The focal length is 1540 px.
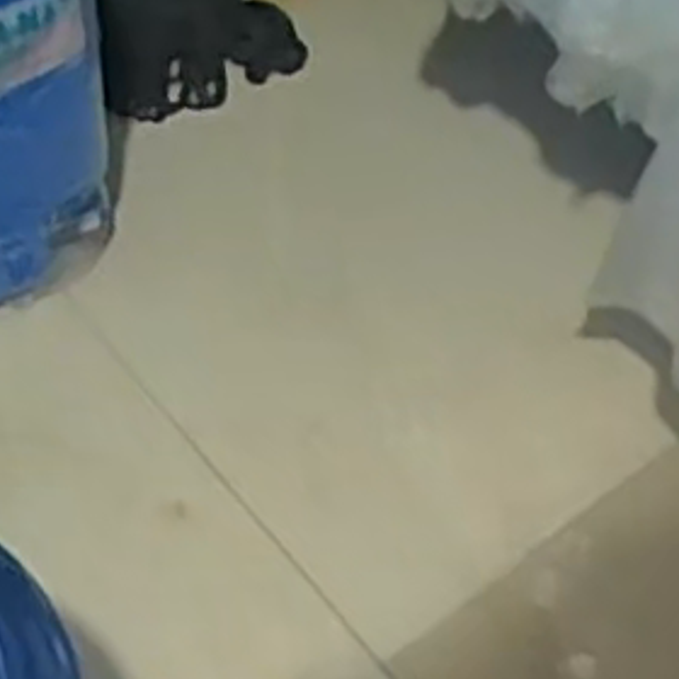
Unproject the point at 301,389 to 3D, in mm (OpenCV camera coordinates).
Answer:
(-31, 41, 1269)

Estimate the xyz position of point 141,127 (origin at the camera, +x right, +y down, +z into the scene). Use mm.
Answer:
(-179, -192, 1377)

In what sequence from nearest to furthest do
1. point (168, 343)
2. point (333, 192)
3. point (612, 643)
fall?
point (612, 643) < point (168, 343) < point (333, 192)

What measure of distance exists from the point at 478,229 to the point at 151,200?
29.4cm

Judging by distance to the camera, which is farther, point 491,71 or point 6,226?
point 491,71

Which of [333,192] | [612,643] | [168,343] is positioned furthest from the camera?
[333,192]

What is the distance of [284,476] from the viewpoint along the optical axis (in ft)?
3.907

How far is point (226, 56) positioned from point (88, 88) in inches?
11.54

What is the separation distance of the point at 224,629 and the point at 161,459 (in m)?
0.149

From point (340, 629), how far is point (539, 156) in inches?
19.79

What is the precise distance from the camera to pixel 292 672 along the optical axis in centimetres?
108.9

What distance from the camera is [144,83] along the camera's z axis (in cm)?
137.6

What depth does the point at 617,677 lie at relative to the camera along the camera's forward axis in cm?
110.6

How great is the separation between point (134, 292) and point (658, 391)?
43.6 cm

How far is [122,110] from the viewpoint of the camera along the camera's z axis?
53.80 inches

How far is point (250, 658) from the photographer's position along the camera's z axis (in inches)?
42.95

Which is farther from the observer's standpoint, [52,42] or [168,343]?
[168,343]

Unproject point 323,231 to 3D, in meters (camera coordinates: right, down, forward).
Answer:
(-0.014, -0.096, 1.366)

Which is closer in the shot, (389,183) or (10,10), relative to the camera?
(10,10)

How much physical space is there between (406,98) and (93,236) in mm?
336

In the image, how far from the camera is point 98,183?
4.063 feet

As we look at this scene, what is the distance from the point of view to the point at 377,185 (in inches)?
54.96

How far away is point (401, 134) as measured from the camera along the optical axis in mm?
1415
